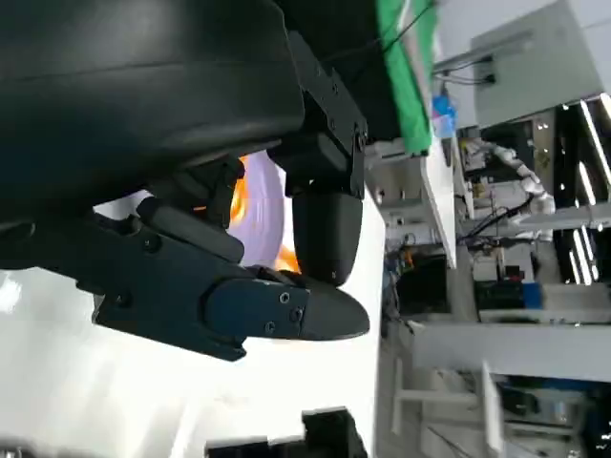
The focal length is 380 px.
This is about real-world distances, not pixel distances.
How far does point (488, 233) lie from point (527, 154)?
2.036 ft

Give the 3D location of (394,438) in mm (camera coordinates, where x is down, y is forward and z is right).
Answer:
(1468, 2620, 591)

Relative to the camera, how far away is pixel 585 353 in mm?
2564

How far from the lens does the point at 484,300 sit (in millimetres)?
4296

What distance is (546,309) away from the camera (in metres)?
4.006

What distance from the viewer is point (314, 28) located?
2.689 ft

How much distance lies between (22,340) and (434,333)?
3.213 m

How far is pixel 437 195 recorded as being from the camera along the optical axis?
50.97 inches

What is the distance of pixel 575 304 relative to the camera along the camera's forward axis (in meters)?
3.890

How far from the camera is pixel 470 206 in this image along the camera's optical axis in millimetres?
3081

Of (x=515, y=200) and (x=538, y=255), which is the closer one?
(x=515, y=200)

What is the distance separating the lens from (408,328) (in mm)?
3142

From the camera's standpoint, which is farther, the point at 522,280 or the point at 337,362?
the point at 522,280

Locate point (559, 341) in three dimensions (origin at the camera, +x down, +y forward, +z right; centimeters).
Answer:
(79.4, 265.4, 177.9)

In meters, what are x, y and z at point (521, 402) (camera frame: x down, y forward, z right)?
(1.699, 3.660, 2.078)

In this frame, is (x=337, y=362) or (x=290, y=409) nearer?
(x=290, y=409)

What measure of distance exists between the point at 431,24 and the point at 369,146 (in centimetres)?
66.2

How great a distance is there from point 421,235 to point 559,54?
1.515m

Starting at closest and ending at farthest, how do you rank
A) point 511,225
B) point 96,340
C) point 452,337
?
point 96,340 → point 511,225 → point 452,337

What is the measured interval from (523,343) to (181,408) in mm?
3061

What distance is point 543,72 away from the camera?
1316 mm

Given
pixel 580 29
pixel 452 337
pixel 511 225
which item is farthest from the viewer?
pixel 452 337

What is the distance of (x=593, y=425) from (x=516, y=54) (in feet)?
11.917
